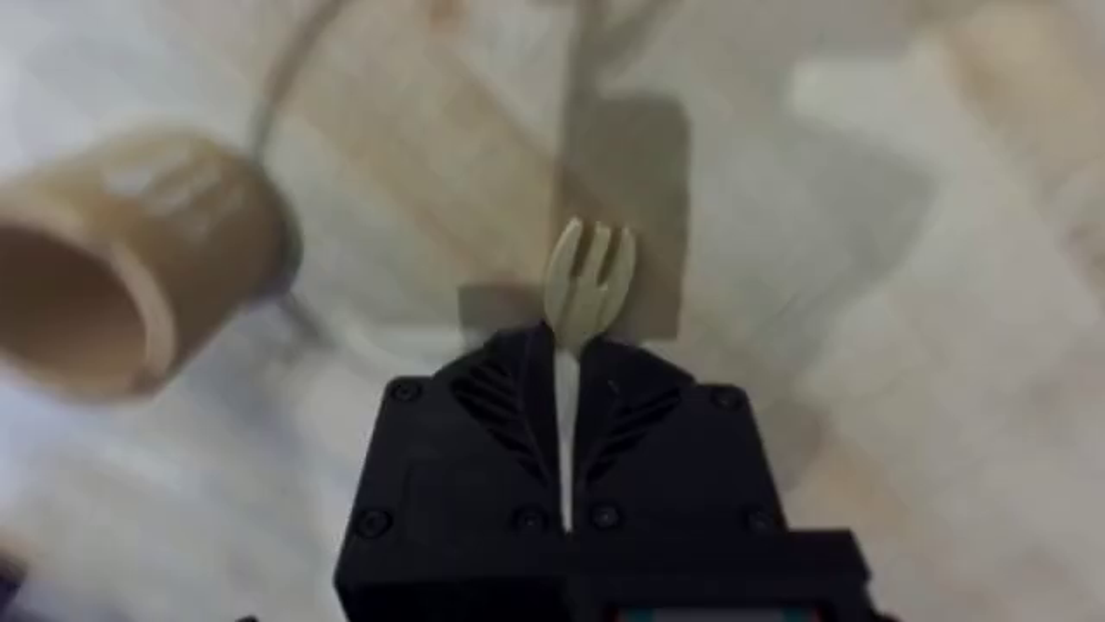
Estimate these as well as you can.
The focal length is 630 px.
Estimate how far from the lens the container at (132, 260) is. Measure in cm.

13.4 cm.

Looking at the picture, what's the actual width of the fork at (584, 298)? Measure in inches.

1.0 in.

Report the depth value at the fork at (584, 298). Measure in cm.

20.3 cm.

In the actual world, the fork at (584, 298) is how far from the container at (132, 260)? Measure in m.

0.121 m.

